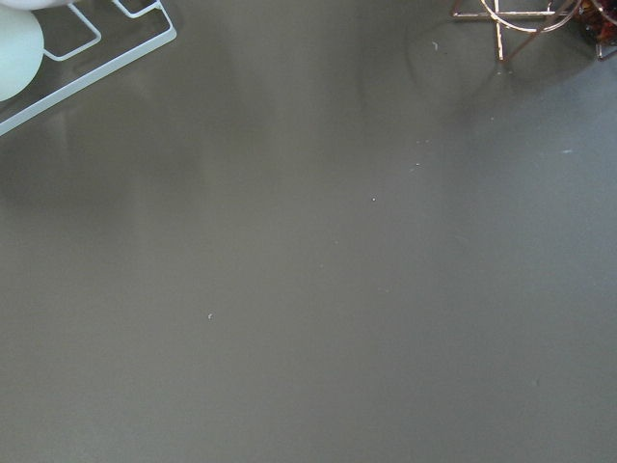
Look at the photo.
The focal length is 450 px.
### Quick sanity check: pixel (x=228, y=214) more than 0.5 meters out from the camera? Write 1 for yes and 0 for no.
0

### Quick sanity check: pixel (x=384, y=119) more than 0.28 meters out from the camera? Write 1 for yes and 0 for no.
1

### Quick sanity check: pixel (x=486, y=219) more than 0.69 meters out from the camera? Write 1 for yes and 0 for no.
0

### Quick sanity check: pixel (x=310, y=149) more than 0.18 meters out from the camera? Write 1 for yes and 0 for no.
1

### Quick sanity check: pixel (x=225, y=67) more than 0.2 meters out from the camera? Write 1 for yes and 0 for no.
1

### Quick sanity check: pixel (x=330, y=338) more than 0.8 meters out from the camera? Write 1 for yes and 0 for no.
0

